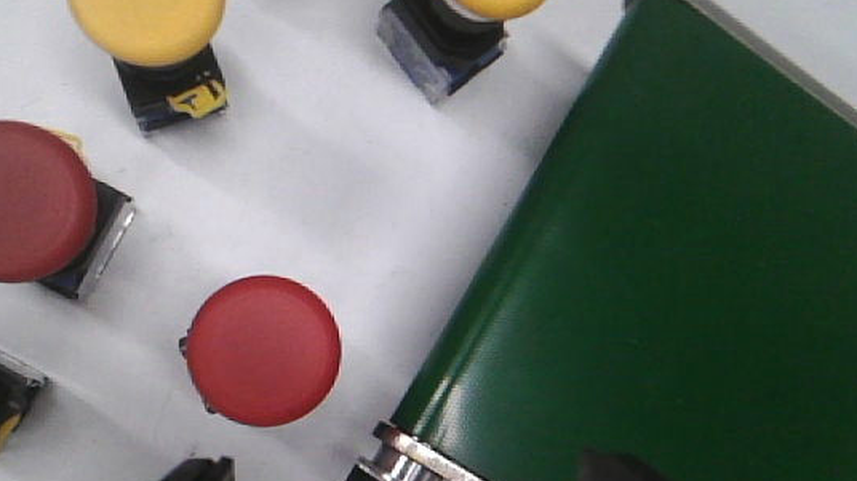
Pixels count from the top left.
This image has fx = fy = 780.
> Scanning sideways across the image, starting from which edge, right or left, would the darker red button at (8,198) turn up later?
right
> Suppose the darker red button at (8,198) gets carried past the bright red button at (264,347) to its far side. Would it go left or right across the image?
right
